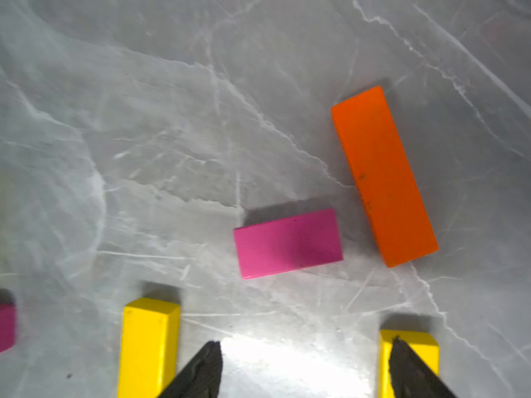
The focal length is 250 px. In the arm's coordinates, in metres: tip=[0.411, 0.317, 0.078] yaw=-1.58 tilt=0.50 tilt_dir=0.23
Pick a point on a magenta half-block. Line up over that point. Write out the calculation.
Magenta half-block: at (287, 244)
Going straight down, the gripper lands at: (308, 303)
Offset right in the image ≈ -0.011 m
Offset up in the image ≈ 0.036 m
Image right, in the arm's axes = (cos(yaw), sin(yaw)) = (cos(-1.58), sin(-1.58)) = (-0.009, -1.000)
Image up, in the arm's axes = (-sin(yaw), cos(yaw)) = (1.000, -0.009)
Move = offset right × image right + offset up × image up = -0.011 × (-0.009, -1.000) + 0.036 × (1.000, -0.009) = (0.036, 0.011) m
Goal = tip + move = (0.411, 0.317) + (0.036, 0.011) = (0.447, 0.328) m
Length of the move = √(0.036² + 0.011²) = 0.038 m
Lined up already (within 0.02 m)? 0.038 ≥ 0.02, so no
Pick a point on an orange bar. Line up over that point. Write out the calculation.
Orange bar: at (384, 175)
Going straight down, the gripper lands at: (308, 303)
Offset right in the image ≈ 0.042 m
Offset up in the image ≈ 0.072 m
Image right, in the arm's axes = (cos(yaw), sin(yaw)) = (cos(-1.58), sin(-1.58)) = (-0.009, -1.000)
Image up, in the arm's axes = (-sin(yaw), cos(yaw)) = (1.000, -0.009)
Move = offset right × image right + offset up × image up = 0.042 × (-0.009, -1.000) + 0.072 × (1.000, -0.009) = (0.072, -0.043) m
Goal = tip + move = (0.411, 0.317) + (0.072, -0.043) = (0.483, 0.274) m
Length of the move = √(0.072² + (-0.043)²) = 0.084 m
Lined up already (within 0.02 m)? 0.084 ≥ 0.02, so no
